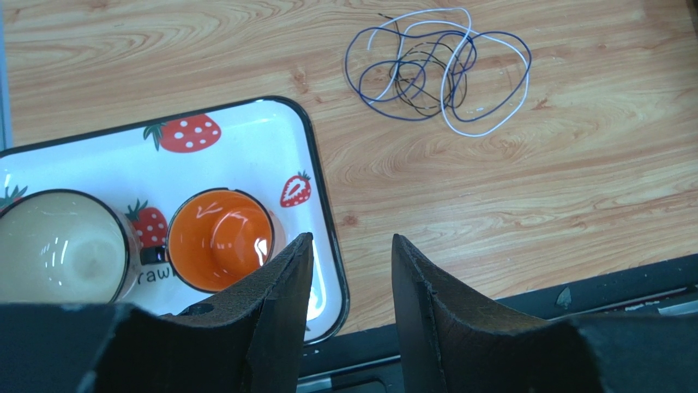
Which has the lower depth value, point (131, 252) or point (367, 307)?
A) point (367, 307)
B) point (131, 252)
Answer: B) point (131, 252)
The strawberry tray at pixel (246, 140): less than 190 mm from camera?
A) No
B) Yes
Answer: A) No
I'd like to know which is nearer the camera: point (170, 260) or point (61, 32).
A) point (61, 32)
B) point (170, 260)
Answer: B) point (170, 260)
